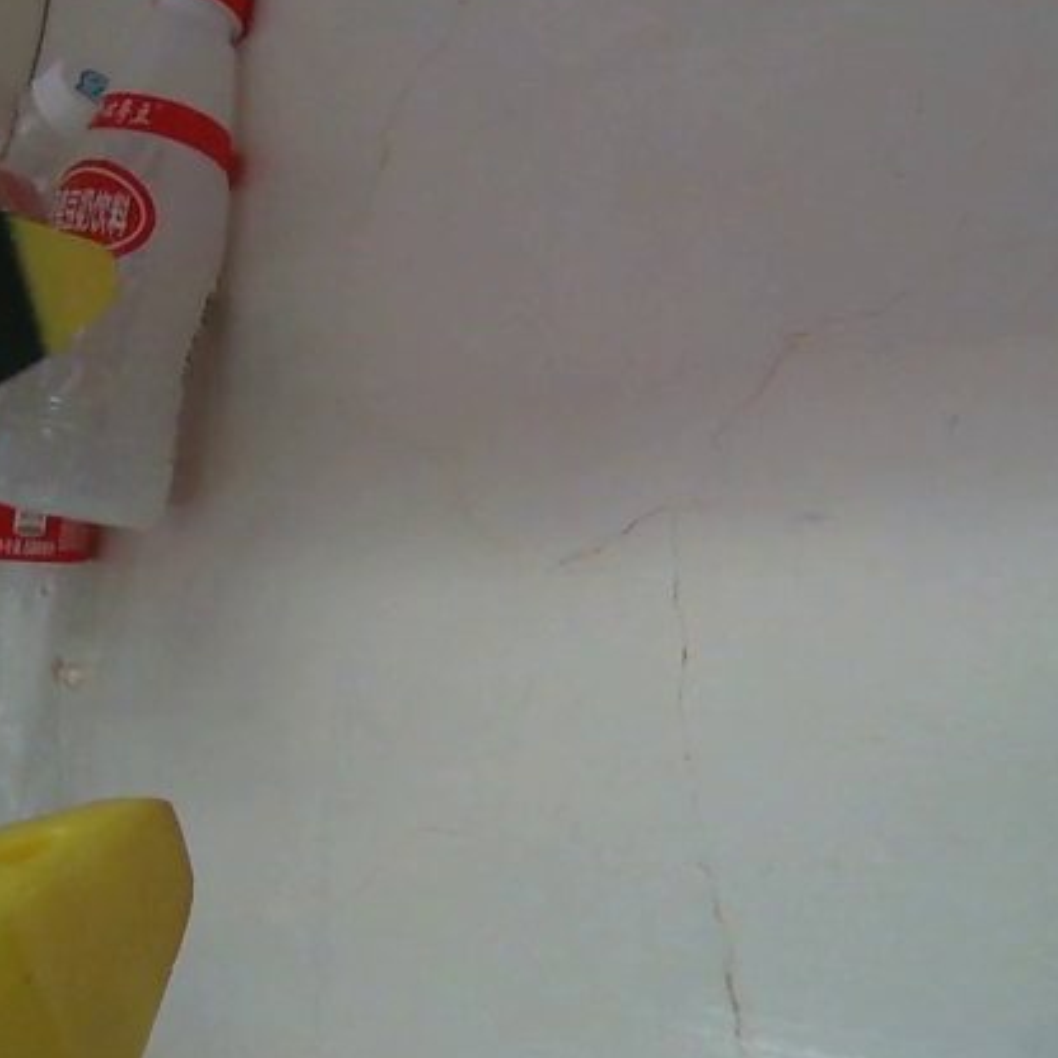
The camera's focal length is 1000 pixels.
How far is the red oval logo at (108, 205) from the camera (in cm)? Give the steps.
Real size ≈ 3.4 cm
Edge pixels: (63, 183), (154, 228)
Apparent size = √((154 - 63)² + (228 - 183)²) = 102 px
Depth = focal length · real size / apparent size = 1000 · 3.4 / 102 = 33.3 cm
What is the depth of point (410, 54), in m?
0.31
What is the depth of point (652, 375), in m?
0.25
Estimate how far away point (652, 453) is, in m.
0.24
